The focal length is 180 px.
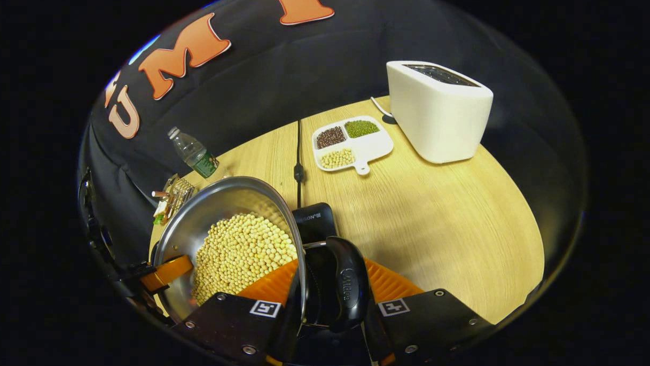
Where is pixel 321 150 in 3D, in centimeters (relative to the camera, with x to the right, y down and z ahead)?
(-0.8, -7.9, 36.1)

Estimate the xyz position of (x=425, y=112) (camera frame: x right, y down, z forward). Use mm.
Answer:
(148, -118, 201)

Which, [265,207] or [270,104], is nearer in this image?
[265,207]

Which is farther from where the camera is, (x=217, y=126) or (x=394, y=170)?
(x=217, y=126)

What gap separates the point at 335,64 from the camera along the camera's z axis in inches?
15.20

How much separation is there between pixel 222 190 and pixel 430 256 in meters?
0.295

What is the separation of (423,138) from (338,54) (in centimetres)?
37.5

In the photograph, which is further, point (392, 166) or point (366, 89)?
point (366, 89)

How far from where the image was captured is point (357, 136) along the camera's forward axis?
1.166 ft

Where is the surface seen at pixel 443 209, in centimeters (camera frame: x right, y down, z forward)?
(17.7, 4.4, 21.1)

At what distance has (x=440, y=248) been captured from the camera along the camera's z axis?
0.178 metres

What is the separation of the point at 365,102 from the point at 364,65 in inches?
5.61

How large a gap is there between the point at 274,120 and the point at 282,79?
16.1cm

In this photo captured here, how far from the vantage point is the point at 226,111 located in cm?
44.2

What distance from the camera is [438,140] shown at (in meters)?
0.215

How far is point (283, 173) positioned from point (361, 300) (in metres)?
0.322

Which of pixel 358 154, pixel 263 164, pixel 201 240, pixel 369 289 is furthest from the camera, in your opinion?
pixel 263 164

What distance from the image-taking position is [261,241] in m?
0.192

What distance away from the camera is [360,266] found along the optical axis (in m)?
0.098

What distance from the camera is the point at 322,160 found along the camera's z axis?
34.2 centimetres

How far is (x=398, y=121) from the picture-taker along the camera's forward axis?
337 millimetres

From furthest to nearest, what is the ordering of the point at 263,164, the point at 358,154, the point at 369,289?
the point at 263,164, the point at 358,154, the point at 369,289

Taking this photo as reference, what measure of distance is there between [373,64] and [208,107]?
0.535 meters
